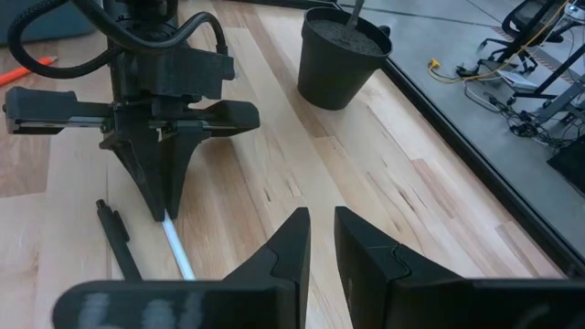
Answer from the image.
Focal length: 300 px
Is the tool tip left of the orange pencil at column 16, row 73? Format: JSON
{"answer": false}

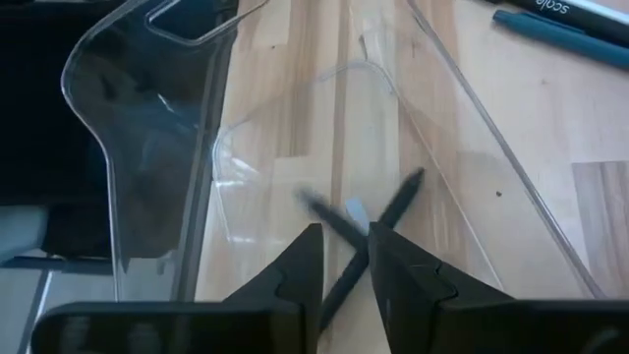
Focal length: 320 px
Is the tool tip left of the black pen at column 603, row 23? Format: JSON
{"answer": true}

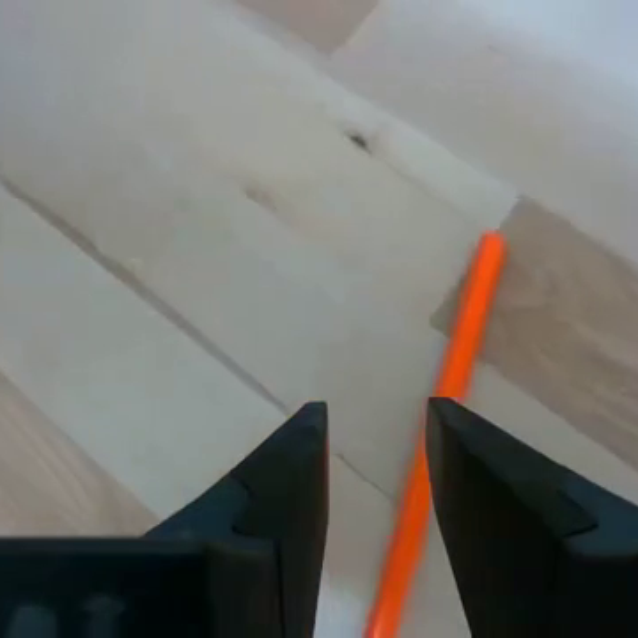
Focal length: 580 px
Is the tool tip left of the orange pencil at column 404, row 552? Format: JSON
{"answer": true}

